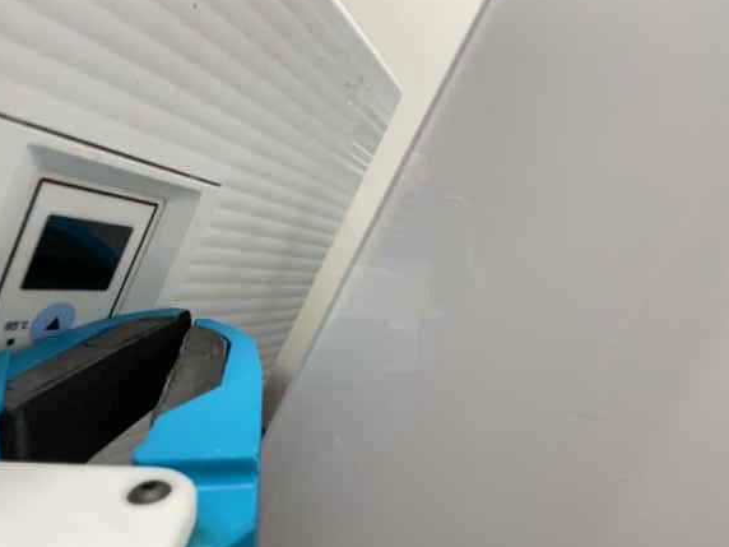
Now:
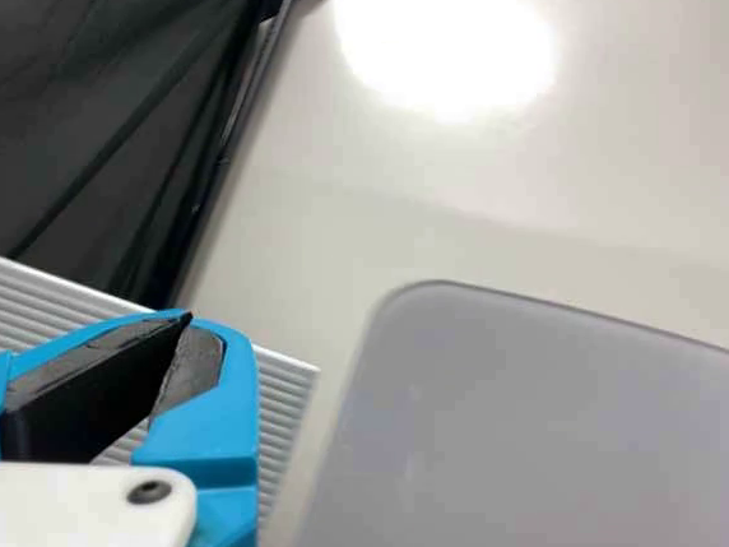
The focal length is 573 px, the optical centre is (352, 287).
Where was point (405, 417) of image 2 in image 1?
[514, 192]
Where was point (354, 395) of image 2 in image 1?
[438, 149]
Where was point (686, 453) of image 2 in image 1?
out of view
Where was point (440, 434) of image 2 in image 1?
[565, 223]
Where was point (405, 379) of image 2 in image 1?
[526, 132]
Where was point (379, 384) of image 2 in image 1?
[481, 135]
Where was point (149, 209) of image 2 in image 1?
out of view
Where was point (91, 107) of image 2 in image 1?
out of view
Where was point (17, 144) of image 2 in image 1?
out of view
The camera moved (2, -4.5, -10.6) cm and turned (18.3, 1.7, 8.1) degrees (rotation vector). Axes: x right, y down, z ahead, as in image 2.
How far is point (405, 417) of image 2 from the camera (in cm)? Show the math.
Same point in image 1: (514, 192)
Lens distortion: small
Corrected for the turn = (514, 192) rotated by (-18.3, -1.7, -8.1) degrees = (493, 355)
Shift in x = 493 - 405 = 88 px
Pixels from centre = 493 - 352 = 141 px
Depth = (focal length * move right - pixels from centre * move ahead) / shift = (573 * 2 - 141 * (-10.6)) / 88 = (1146 - (-1494.6)) / 88 = 2640.6 / 88 = 30.0 cm
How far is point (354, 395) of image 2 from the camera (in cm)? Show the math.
Same point in image 1: (438, 149)
Lens distortion: small
Corrected for the turn = (438, 149) rotated by (-18.3, -1.7, -8.1) degrees = (412, 325)
Shift in y = 325 - 395 = -70 px
Pixels from centre = 325 - 287 = 38 px
Depth = (focal length * move down - pixels from centre * move ahead) / shift = (573 * (-4.5) - 38 * (-10.6)) / (-70) = (-2578.5 - (-402.8)) / (-70) = -2175.7 / (-70) = 31.1 cm
